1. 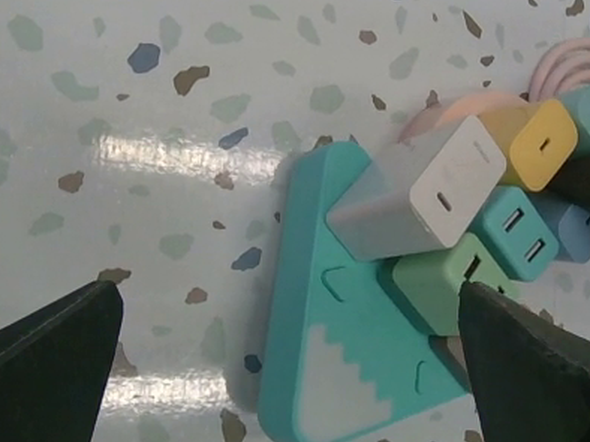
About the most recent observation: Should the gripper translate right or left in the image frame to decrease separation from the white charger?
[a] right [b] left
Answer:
a
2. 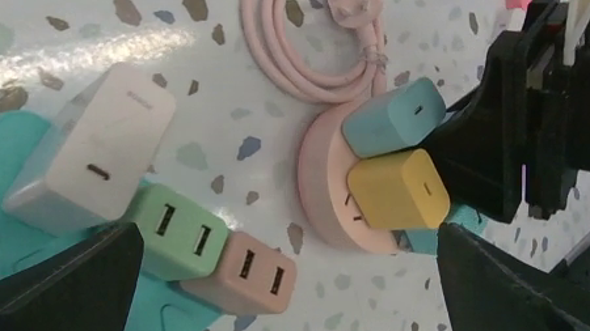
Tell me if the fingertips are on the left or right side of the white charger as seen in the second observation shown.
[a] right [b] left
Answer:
a
